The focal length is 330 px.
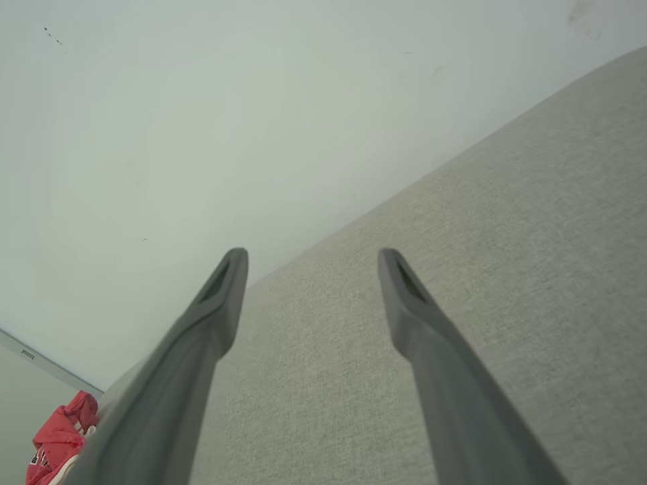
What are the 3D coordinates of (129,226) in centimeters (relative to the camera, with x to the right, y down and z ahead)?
(-42.1, -3.5, 69.2)

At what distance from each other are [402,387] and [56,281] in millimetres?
904

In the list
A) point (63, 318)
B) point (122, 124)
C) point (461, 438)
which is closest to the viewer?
point (461, 438)

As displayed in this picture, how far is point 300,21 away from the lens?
495 mm

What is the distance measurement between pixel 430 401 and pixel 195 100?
0.612 m

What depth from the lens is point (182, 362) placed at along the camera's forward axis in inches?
2.78

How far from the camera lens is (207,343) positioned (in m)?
0.078

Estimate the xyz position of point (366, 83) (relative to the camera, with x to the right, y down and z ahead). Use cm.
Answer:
(7.0, -26.1, 53.7)

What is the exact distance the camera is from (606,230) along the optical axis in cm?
22.1

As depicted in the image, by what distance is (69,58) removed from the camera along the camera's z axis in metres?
0.527

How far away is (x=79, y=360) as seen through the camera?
943 mm

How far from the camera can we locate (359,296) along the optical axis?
33.0 cm

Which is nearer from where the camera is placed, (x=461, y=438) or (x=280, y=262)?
(x=461, y=438)

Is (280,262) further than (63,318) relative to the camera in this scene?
No

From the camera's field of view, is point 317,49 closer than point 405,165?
Yes

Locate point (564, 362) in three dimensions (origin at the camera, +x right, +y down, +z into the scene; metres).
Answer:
(0.132, 0.066, 0.183)

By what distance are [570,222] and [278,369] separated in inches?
10.94

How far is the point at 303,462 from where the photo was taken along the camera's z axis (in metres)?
0.236

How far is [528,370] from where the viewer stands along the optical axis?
0.628ft

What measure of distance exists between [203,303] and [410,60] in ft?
1.823

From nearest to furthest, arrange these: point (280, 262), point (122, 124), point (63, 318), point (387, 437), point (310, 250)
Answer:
point (387, 437) < point (310, 250) < point (122, 124) < point (280, 262) < point (63, 318)

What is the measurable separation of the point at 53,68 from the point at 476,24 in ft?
2.312

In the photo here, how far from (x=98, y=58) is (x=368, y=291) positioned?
594 millimetres
